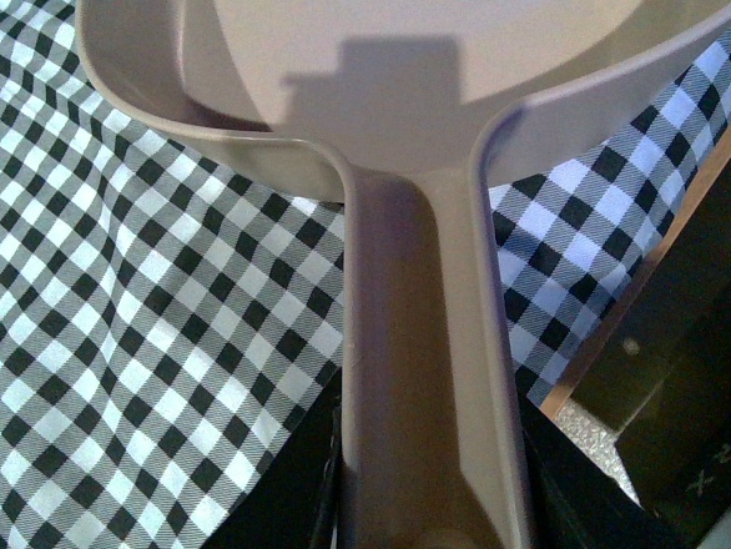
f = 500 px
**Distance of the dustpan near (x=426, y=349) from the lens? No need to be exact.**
About 4 inches from the camera.

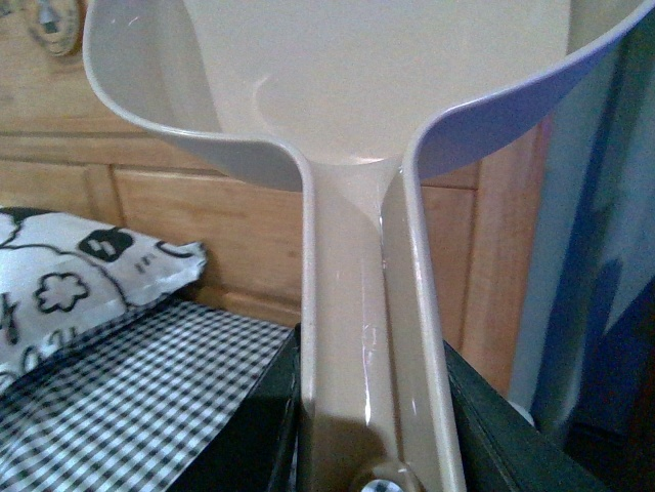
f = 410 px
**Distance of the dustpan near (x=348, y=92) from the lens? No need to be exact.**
About 8 inches from the camera.

